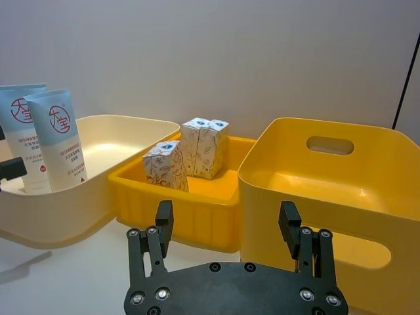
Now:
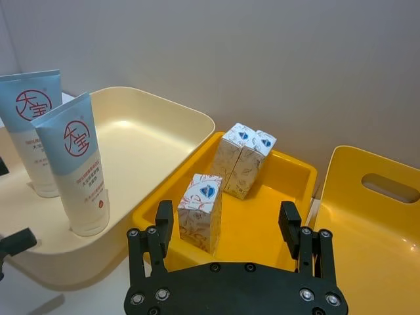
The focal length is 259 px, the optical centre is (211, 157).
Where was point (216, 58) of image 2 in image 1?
[172, 73]
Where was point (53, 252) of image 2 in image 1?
[41, 194]
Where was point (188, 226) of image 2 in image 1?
[153, 174]
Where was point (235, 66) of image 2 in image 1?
[187, 76]
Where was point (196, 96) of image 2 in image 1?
[162, 109]
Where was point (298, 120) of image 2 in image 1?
[244, 107]
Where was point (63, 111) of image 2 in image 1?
[48, 96]
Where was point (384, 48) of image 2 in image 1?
[286, 36]
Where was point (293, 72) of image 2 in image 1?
[230, 69]
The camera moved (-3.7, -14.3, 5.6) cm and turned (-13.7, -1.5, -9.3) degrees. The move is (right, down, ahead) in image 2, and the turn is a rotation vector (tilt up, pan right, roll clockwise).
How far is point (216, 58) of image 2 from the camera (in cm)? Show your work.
Same point in image 1: (172, 73)
Lens distortion: small
Corrected for the turn = (172, 73) rotated by (13.7, 1.5, 9.3) degrees = (196, -8)
Shift in y = -8 - 58 = -66 px
Pixels from centre = -8 - 157 = -165 px
Depth = (focal length × move down - pixels from centre × move ahead) / shift = (259 × (-14.3) - (-165) × 5.6) / (-66) = (-3703.7 - (-924)) / (-66) = -2779.7 / (-66) = 42.1 cm
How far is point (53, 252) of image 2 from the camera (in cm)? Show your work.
Same point in image 1: (41, 194)
Lens distortion: small
Corrected for the turn = (41, 194) rotated by (13.7, 1.5, 9.3) degrees = (51, 105)
Shift in y = 105 - 252 = -147 px
Pixels from centre = 105 - 157 = -52 px
Depth = (focal length × move down - pixels from centre × move ahead) / shift = (259 × (-14.3) - (-52) × 5.6) / (-147) = (-3703.7 - (-291.2)) / (-147) = -3412.5 / (-147) = 23.2 cm
